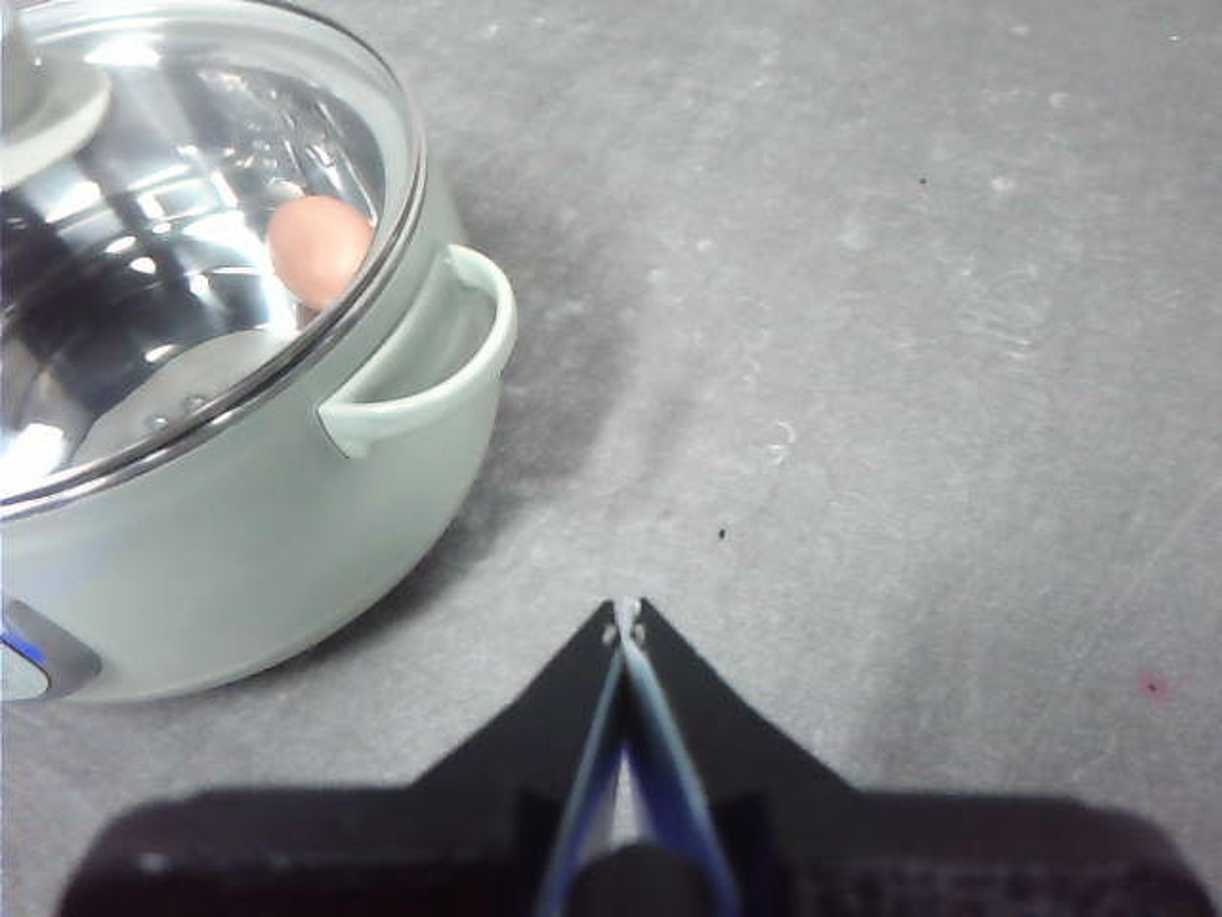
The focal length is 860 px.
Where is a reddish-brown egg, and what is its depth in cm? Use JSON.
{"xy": [321, 247], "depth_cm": 34.3}
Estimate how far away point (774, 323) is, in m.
0.403
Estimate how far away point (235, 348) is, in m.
0.386
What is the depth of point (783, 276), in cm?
41.9
